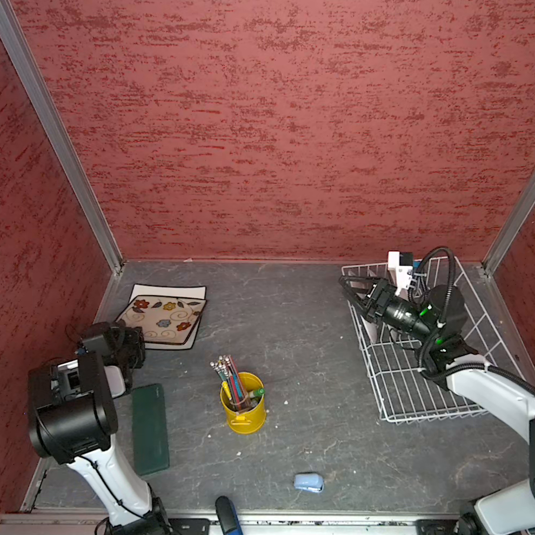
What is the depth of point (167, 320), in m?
1.042
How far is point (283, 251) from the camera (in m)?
1.262
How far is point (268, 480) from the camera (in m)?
0.829
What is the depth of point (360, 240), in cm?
121.5
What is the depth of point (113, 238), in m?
1.214
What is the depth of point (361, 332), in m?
0.946
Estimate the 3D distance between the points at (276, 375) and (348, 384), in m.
0.182
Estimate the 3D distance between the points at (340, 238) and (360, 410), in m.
0.532
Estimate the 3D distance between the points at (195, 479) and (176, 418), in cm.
14.9
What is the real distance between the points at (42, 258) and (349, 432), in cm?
81.3
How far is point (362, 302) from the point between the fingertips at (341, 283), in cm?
8.9
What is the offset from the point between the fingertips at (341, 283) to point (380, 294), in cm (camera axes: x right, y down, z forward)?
6.0, 2.4, -7.6
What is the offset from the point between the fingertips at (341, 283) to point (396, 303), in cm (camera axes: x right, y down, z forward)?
9.4, 3.9, -5.6
